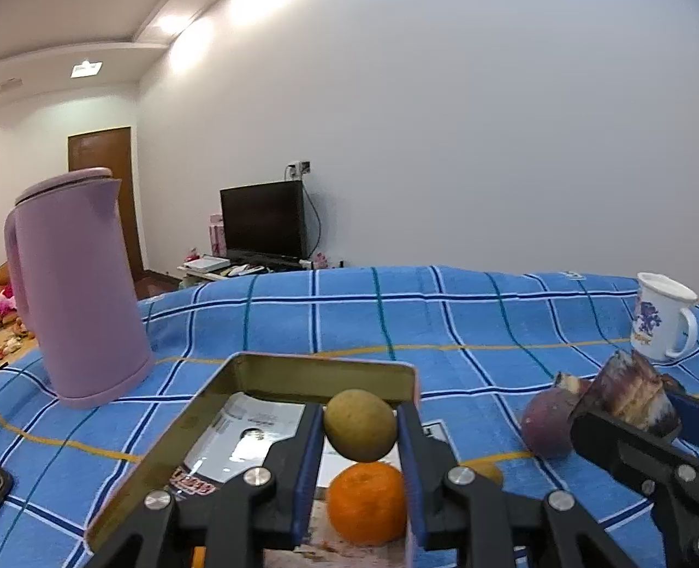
Input: Identify whichever of the spot at pixel (605, 206) and the spot at pixel (250, 356) lies farther from the camera.
a) the spot at pixel (605, 206)
b) the spot at pixel (250, 356)
Output: a) the spot at pixel (605, 206)
Input: Estimate how far from the lens the spot at pixel (599, 449) is.
a) 15.8 cm
b) 31.5 cm
c) 7.9 cm
d) 3.9 cm
Output: c) 7.9 cm
Input: How far is the spot at pixel (357, 294) to the spot at pixel (250, 356)?
a) 17.3 cm
b) 81.0 cm
c) 8.0 cm
d) 37.5 cm
Output: a) 17.3 cm
Input: Do you think the spot at pixel (476, 221) or the spot at pixel (266, 373) is closer to the camera?
a) the spot at pixel (266, 373)
b) the spot at pixel (476, 221)
Output: a) the spot at pixel (266, 373)
